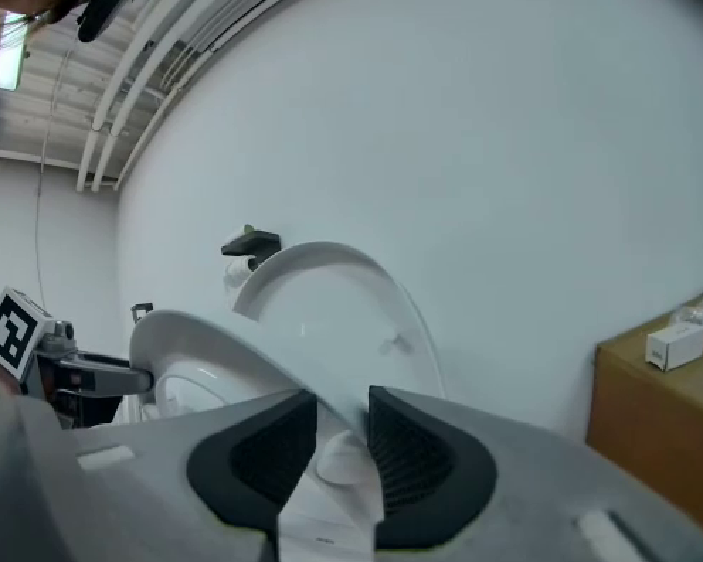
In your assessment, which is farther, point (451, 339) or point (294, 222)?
point (294, 222)

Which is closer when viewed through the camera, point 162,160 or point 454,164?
point 454,164

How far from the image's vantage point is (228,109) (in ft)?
2.393

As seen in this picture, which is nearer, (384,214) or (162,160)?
(384,214)

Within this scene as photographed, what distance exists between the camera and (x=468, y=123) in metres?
0.399

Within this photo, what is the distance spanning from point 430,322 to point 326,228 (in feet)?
1.097

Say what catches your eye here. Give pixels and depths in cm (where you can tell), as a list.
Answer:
- seat ring [199,351]
- lid [347,302]: 31.1 cm

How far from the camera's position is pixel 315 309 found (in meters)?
0.329

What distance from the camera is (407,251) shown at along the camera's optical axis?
1.516 feet

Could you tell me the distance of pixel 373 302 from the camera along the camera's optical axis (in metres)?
0.296

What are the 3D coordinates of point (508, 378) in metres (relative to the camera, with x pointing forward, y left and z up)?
(0.376, -0.334, -0.206)

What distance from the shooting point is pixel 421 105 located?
438mm

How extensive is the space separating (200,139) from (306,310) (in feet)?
3.606

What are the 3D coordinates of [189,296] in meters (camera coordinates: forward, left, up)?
(0.807, 0.709, -0.065)

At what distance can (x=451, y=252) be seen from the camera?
426 millimetres

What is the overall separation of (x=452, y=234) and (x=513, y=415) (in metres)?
0.427

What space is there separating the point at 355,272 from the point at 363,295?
0.118ft

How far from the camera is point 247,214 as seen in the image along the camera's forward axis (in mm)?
654
